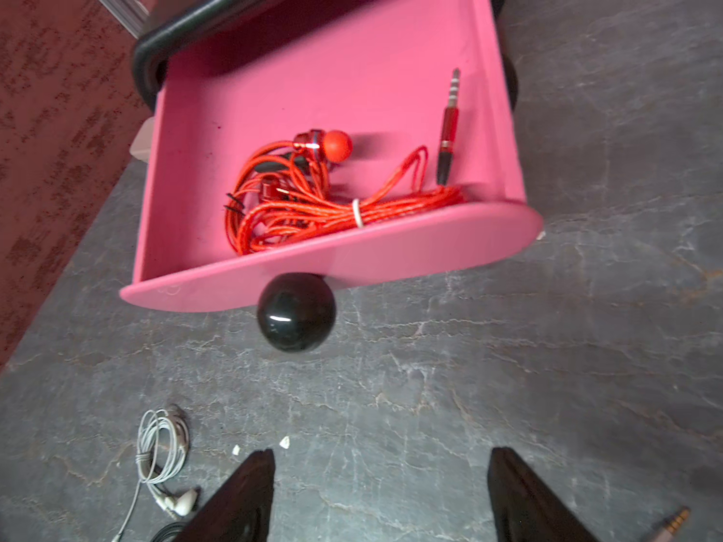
Query: Say how the jaws should travel, in their own frame, to arrive at the round black knob. (in inches) Answer in a sentence.
Result: Using the gripper's own axes, the move from the fingertips to the round black knob is 1.1 inches to the left, 1.1 inches up and 1.5 inches forward.
